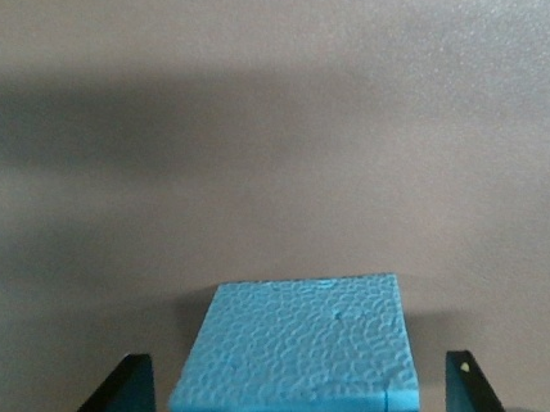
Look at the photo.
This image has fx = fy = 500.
(1) The blue block near (296, 375): nearer than 10 cm to the end effector's fingertips?
[A] No [B] Yes
Solution: B
